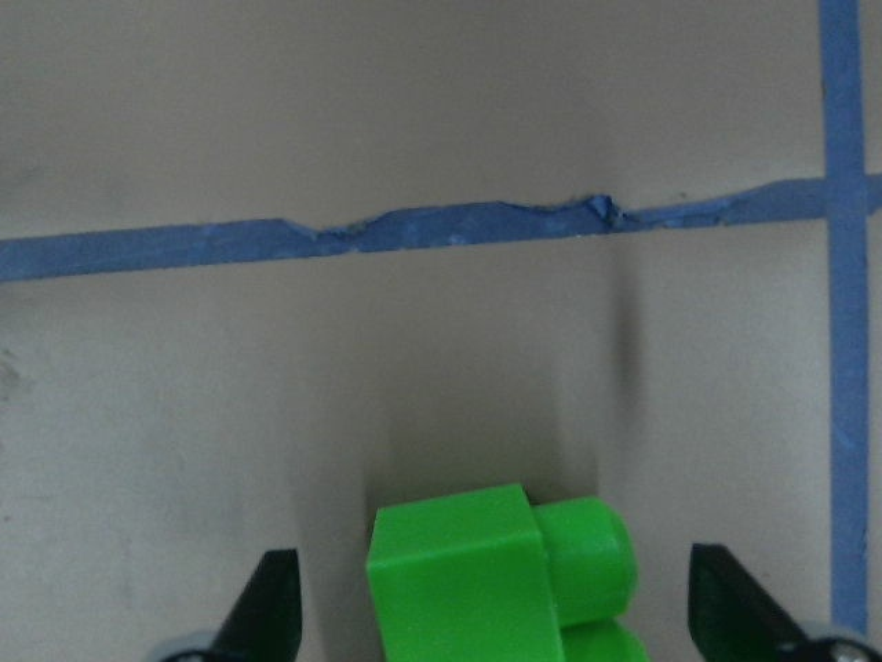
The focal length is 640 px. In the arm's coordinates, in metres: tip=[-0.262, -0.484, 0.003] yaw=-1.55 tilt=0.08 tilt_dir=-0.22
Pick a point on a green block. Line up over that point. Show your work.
Green block: pixel (455, 579)
Where the gripper would land: (491, 561)
Offset right in the image: about -0.010 m
Offset up in the image: about 0.007 m (measured in the arm's xy plane; from this camera angle, the point appears below the landing spot)
Image right, in the arm's axes = (cos(yaw), sin(yaw)) = (cos(-1.55), sin(-1.55)) = (0.021, -1.000)
Image up, in the arm's axes = (-sin(yaw), cos(yaw)) = (1.000, 0.021)
Move = offset right * image right + offset up * image up = -0.010 * (0.021, -1.000) + 0.007 * (1.000, 0.021) = (0.007, 0.010) m
Goal = tip + move = (-0.262, -0.484) + (0.007, 0.010) = (-0.255, -0.474) m
Length of the move = sqrt(0.007^2 + 0.010^2) = 0.012 m
Lined up before moving (within 0.02 m)? 0.012 < 0.02, so yes
